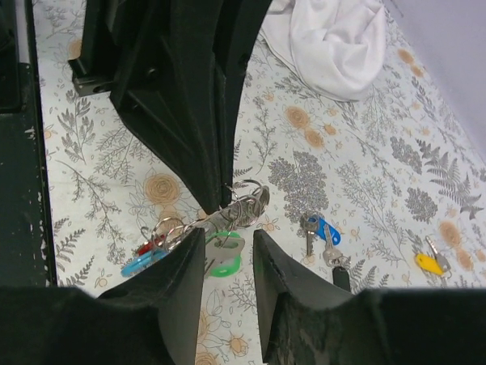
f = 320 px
**Question:** In a straight line, how far is the yellow key from the fingertips, in millimeters?
**Answer:** 386 mm in a straight line.

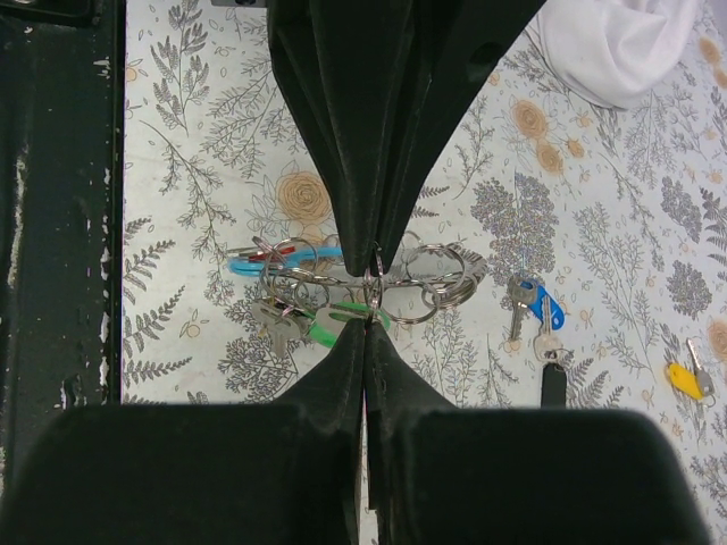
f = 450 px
**Question:** In a straight line, how far is the yellow key from the fingertips, in millimeters?
**Answer:** 374 mm in a straight line.

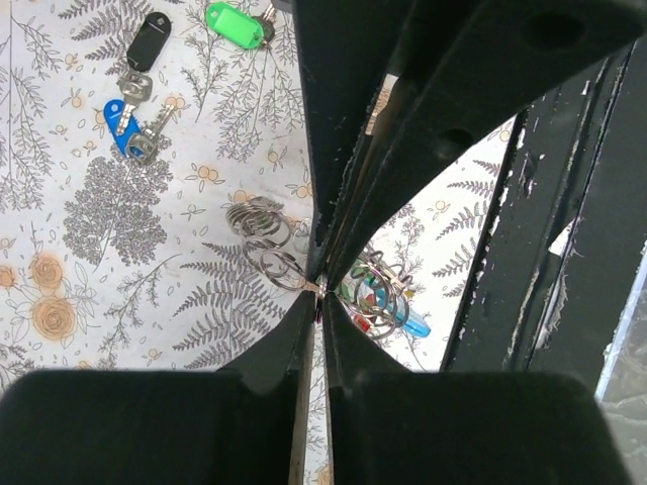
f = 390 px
**Question:** In a straight line, how far is the green key seen at x=225, y=19 from the fingertips, in millimeters?
**Answer:** 258 mm in a straight line.

